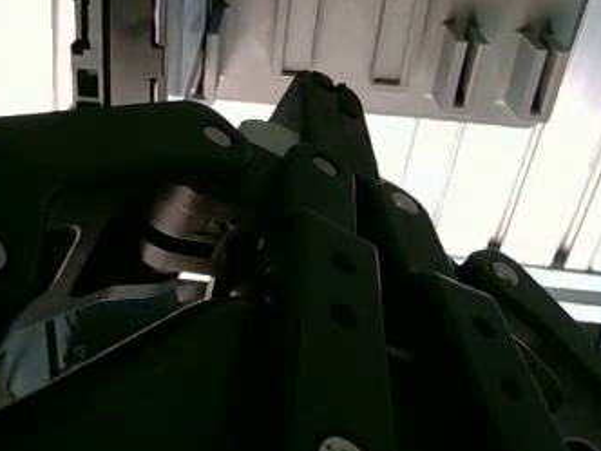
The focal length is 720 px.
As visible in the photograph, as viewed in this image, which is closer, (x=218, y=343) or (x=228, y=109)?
(x=218, y=343)

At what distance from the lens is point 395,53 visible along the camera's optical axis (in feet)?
1.07

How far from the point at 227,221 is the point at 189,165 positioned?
1.3cm

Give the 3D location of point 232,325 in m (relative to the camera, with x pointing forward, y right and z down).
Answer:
(0.089, -0.008, 0.012)

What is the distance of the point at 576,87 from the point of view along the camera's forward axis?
13.91 inches

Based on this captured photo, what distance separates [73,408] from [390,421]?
0.03 m

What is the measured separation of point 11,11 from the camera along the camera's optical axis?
1.060 feet

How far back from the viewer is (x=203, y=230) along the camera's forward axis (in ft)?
0.38

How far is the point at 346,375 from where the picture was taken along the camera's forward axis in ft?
0.26

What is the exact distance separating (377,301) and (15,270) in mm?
44

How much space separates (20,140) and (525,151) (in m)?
0.32

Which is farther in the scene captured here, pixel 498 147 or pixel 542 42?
pixel 498 147

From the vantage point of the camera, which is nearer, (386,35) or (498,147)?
(386,35)

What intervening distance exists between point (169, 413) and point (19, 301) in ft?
0.06

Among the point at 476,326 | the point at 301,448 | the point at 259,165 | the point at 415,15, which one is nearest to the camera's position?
the point at 301,448

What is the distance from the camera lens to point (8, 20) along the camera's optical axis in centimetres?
32.5

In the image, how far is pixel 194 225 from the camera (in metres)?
0.11

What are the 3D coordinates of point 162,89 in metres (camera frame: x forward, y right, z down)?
(0.184, -0.036, -0.036)

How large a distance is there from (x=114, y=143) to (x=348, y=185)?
0.04m

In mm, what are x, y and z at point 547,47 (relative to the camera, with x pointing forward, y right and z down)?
(316, 109, -79)

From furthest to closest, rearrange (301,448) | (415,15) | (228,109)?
(228,109) → (415,15) → (301,448)

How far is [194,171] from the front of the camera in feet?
0.35

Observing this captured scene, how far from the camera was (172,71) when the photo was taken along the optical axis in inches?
7.75
